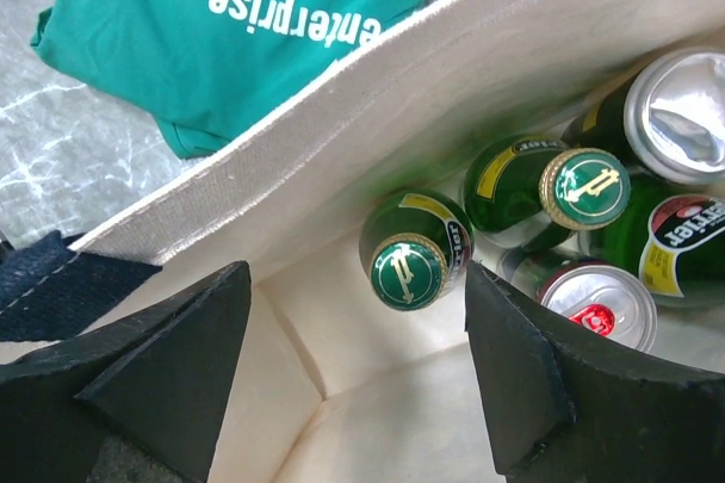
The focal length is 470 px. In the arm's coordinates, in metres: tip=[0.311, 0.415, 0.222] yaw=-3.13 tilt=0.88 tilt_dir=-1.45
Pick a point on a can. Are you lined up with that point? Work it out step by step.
Can: at (670, 122)
Where the gripper would land if lowered vertically: (364, 265)
Gap right in the picture ~ 0.120 m
Gap up in the picture ~ 0.057 m
Picture right, in the arm's axes = (cos(yaw), sin(yaw)) = (cos(-3.13), sin(-3.13)) = (-1.000, -0.012)
Picture up, in the arm's axes = (-sin(yaw), cos(yaw)) = (0.012, -1.000)
Move = gap right * picture right + gap up * picture up = 0.120 * (-1.000, -0.012) + 0.057 * (0.012, -1.000) = (-0.119, -0.058) m
Target = tip + move = (0.311, 0.415) + (-0.119, -0.058) = (0.192, 0.357) m
Distance to move = sqrt((-0.119)**2 + (-0.058)**2) = 0.132 m
Lined up (within 0.02 m)? 0.132 >= 0.02, so no
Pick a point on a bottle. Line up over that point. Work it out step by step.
Bottle: at (416, 240)
Where the gripper would land if lowered vertically: (364, 265)
Gap right in the picture ~ 0.018 m
Gap up in the picture ~ 0.009 m
Picture right, in the arm's axes = (cos(yaw), sin(yaw)) = (cos(-3.13), sin(-3.13)) = (-1.000, -0.012)
Picture up, in the arm's axes = (-sin(yaw), cos(yaw)) = (0.012, -1.000)
Move = gap right * picture right + gap up * picture up = 0.018 * (-1.000, -0.012) + 0.009 * (0.012, -1.000) = (-0.018, -0.009) m
Target = tip + move = (0.311, 0.415) + (-0.018, -0.009) = (0.293, 0.406) m
Distance to move = sqrt((-0.018)**2 + (-0.009)**2) = 0.02012 m
Lined up before moving (within 0.02 m)? 0.02012 >= 0.02, so no
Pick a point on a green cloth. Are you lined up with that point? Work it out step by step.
Green cloth: at (204, 29)
Where the gripper would land if lowered vertically: (364, 265)
Gap right in the picture ~ -0.131 m
Gap up in the picture ~ 0.144 m
Picture right, in the arm's axes = (cos(yaw), sin(yaw)) = (cos(-3.13), sin(-3.13)) = (-1.000, -0.012)
Picture up, in the arm's axes = (-sin(yaw), cos(yaw)) = (0.012, -1.000)
Move = gap right * picture right + gap up * picture up = -0.131 * (-1.000, -0.012) + 0.144 * (0.012, -1.000) = (0.133, -0.142) m
Target = tip + move = (0.311, 0.415) + (0.133, -0.142) = (0.444, 0.273) m
Distance to move = sqrt(0.133**2 + (-0.142)**2) = 0.195 m
Lined up (within 0.02 m)? 0.195 >= 0.02, so no
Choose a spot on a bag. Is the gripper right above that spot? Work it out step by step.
Bag: at (355, 402)
Where the gripper would land if lowered vertically: (364, 265)
Gap right in the picture ~ -0.030 m
Gap up in the picture ~ -0.114 m
Picture right, in the arm's axes = (cos(yaw), sin(yaw)) = (cos(-3.13), sin(-3.13)) = (-1.000, -0.012)
Picture up, in the arm's axes = (-sin(yaw), cos(yaw)) = (0.012, -1.000)
Move = gap right * picture right + gap up * picture up = -0.030 * (-1.000, -0.012) + (-0.114) * (0.012, -1.000) = (0.029, 0.114) m
Target = tip + move = (0.311, 0.415) + (0.029, 0.114) = (0.340, 0.529) m
Distance to move = sqrt(0.029**2 + 0.114**2) = 0.118 m
Lined up (within 0.02 m)? 0.118 >= 0.02, so no
